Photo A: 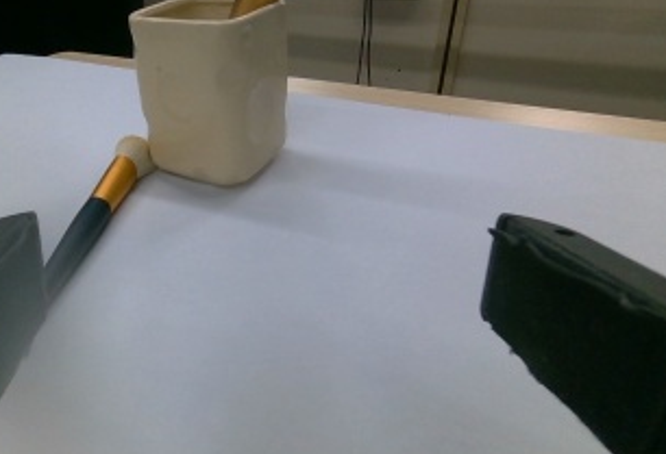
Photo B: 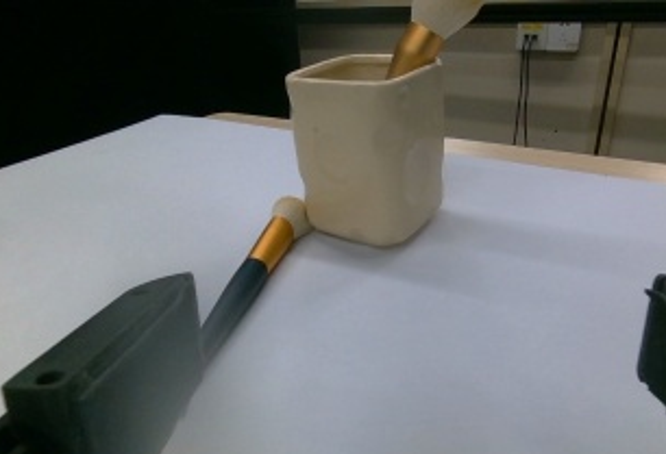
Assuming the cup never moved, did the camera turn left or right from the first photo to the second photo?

left

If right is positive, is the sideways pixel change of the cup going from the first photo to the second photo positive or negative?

positive

